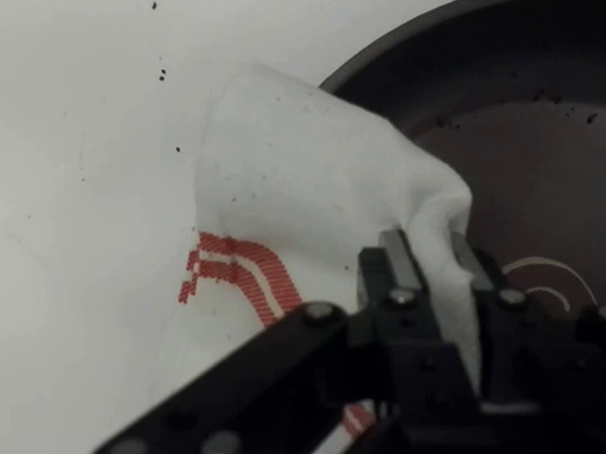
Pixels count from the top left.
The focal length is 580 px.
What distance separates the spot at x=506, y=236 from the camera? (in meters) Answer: 0.299 m
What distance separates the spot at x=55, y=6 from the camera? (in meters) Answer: 0.343 m
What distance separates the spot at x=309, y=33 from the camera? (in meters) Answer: 0.320 m
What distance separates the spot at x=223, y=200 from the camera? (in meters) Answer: 0.188 m
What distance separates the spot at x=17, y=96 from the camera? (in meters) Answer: 0.346 m
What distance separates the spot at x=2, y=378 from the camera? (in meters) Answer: 0.345 m
